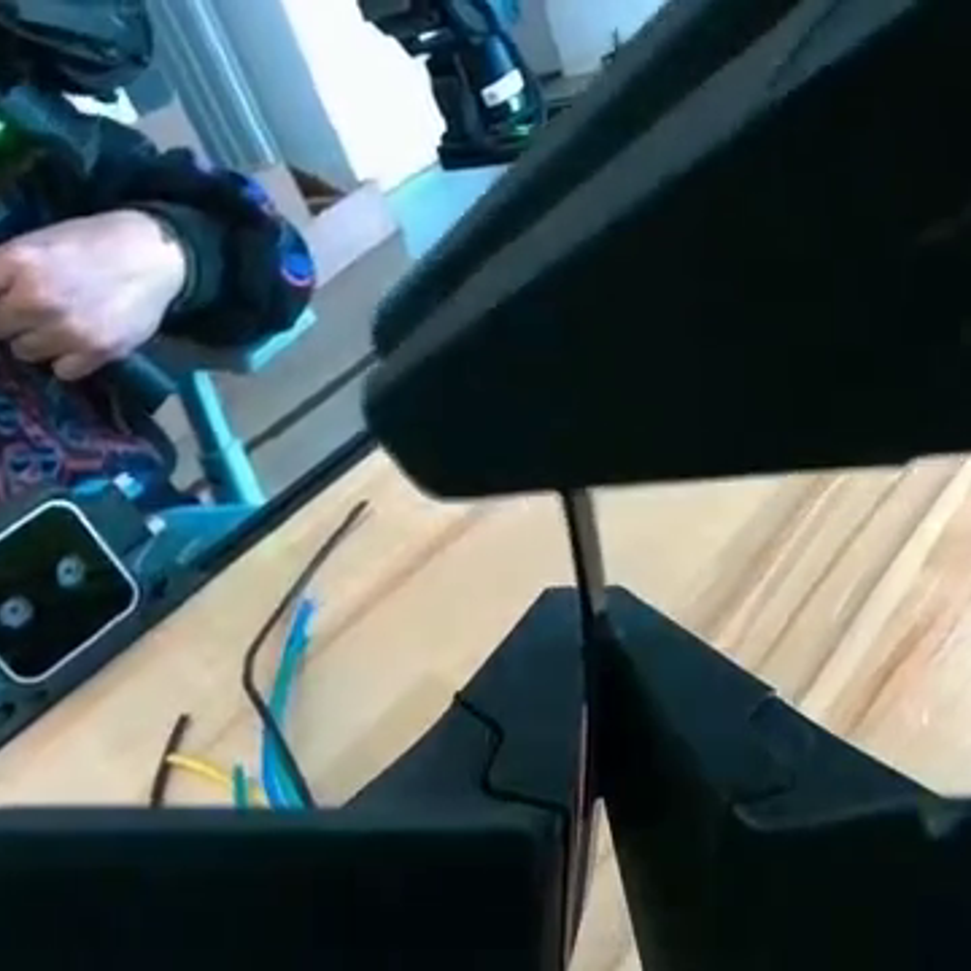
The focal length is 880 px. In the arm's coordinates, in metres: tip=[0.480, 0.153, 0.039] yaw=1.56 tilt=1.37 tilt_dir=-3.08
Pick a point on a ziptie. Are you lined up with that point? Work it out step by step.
Ziptie: pixel (583, 608)
Spot straight below the gripper: (740, 943)
Gap right in the picture ~ -0.001 m
Gap up in the picture ~ -0.007 m (as if seen from straight overhead; perspective puts the point's pixel above the landing spot)
Picture right, in the arm's axes = (cos(yaw), sin(yaw)) = (cos(1.56), sin(1.56)) = (0.011, 1.000)
Picture up, in the arm's axes = (-sin(yaw), cos(yaw)) = (-1.000, 0.011)
Move = gap right * picture right + gap up * picture up = -0.001 * (0.011, 1.000) + (-0.007) * (-1.000, 0.011) = (0.007, -0.001) m
Target = tip + move = (0.480, 0.153) + (0.007, -0.001) = (0.487, 0.152) m
Distance to move = sqrt(0.007**2 + (-0.001)**2) = 0.007 m
Lined up (within 0.02 m)? 0.007 < 0.02, so yes
